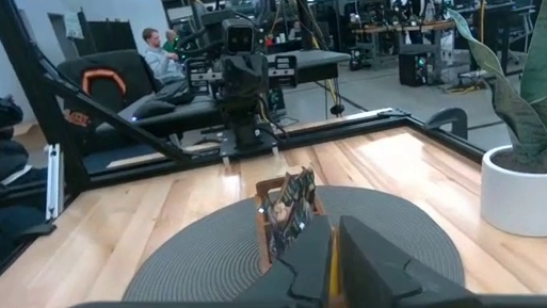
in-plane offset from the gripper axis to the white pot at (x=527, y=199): right: 23 cm; down: 10 cm
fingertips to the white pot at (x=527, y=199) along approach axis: 23 cm
